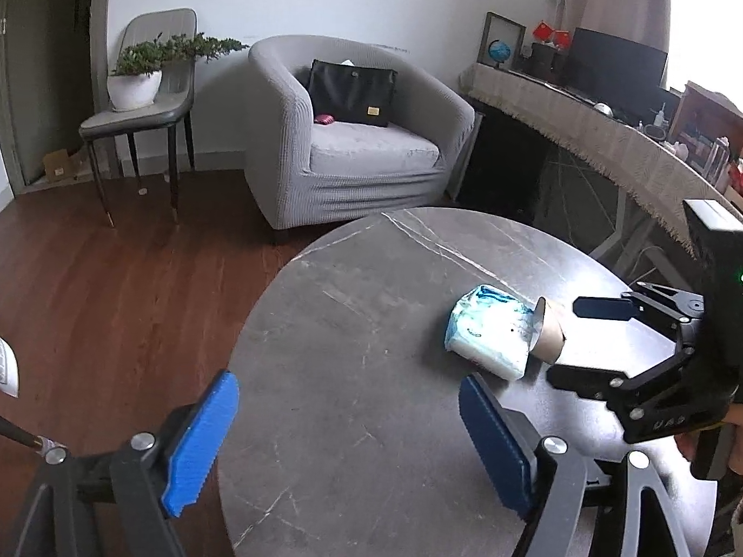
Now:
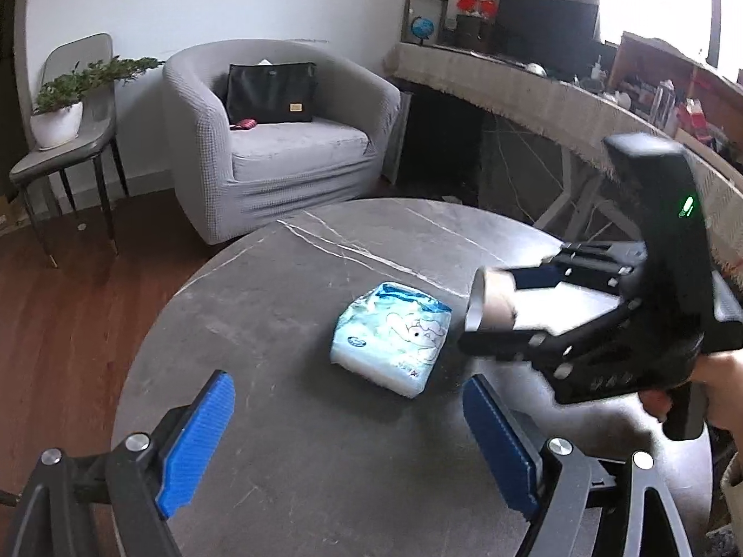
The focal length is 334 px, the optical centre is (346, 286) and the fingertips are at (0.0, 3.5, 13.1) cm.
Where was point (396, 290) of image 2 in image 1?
[491, 292]
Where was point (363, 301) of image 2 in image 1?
[467, 298]
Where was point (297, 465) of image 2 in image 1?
[404, 419]
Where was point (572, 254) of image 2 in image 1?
[644, 294]
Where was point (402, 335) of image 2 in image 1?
[502, 330]
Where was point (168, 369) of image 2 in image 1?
[288, 324]
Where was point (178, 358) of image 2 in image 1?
[297, 316]
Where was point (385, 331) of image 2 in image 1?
[489, 326]
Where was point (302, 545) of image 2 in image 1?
[404, 489]
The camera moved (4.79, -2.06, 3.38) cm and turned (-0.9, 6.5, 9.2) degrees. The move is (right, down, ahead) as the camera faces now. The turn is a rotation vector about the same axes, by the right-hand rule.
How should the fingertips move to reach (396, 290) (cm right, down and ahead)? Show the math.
In image 1: (491, 292)
Lens distortion: too large to triangulate
Estimated depth: about 22.1 cm
Right of the camera = (x - centre x) * depth / focal length = (396 - 346) * 22.1 / 334 = 3.3 cm
Down from the camera = (y - centre y) * depth / focal length = (290 - 286) * 22.1 / 334 = 0.3 cm
Offset = (right, down, depth) - fingertips = (3.3, 0.3, 22.1) - (0.0, 3.5, 13.1) = (3.3, -3.2, 9.0) cm
Would the fingertips close on that exact spot? no
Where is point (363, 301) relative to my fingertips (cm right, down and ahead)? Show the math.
In image 1: (467, 298)
Lens distortion: too large to triangulate
Estimated depth: about 21.4 cm
Right of the camera = (x - centre x) * depth / focal length = (363 - 346) * 21.4 / 334 = 1.1 cm
Down from the camera = (y - centre y) * depth / focal length = (301 - 286) * 21.4 / 334 = 1.0 cm
Offset = (right, down, depth) - fingertips = (1.1, 1.0, 21.4) - (0.0, 3.5, 13.1) = (1.1, -2.5, 8.3) cm
Would the fingertips close on that exact spot? no
